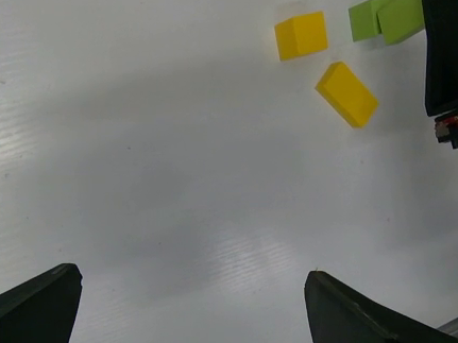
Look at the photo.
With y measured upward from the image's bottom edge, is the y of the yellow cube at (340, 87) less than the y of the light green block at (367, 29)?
yes
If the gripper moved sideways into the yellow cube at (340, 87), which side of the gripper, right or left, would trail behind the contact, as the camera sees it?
left
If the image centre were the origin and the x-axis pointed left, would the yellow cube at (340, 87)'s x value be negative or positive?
negative
